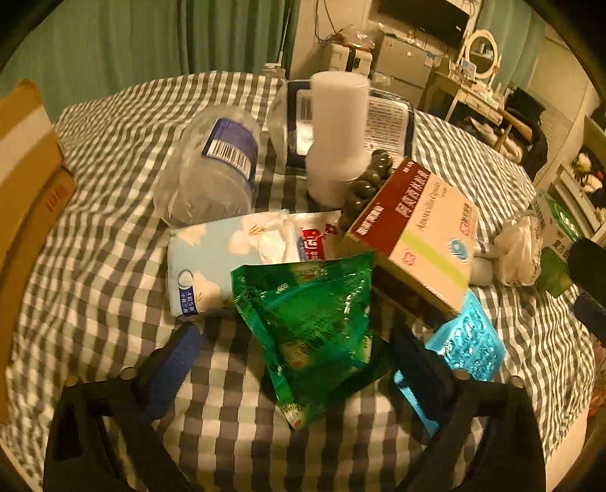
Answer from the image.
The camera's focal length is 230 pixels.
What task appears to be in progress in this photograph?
A gripper appears to be picking up or setting down an item among assorted objects on a cloth-covered surface.
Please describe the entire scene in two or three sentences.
Various household items, including a shiny green packet, a medicine box, a white cylinder and clear plastic containers, are gathered on a black-and-white checked cloth. Dark gripper fingers extend into the lower part of the view, and a cardboard box stands at the left. Behind the cloth is a room with green curtains, a dark screen, and a small desk with a round lighted mirror.
From the viewpoint of this shot, is the green foil pouch near (314, 326) under 20 cm away?
Yes.
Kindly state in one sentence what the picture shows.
The picture shows a gripper's view of packets, boxes and containers clustered on a checked cloth in a furnished room.
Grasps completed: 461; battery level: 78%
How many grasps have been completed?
A total of 461 grasps have been completed.
What depth would a depth sensor at the camera report for the spot at pixel (313, 313)? Report lengths in cm.
Approximately 8.5 cm.
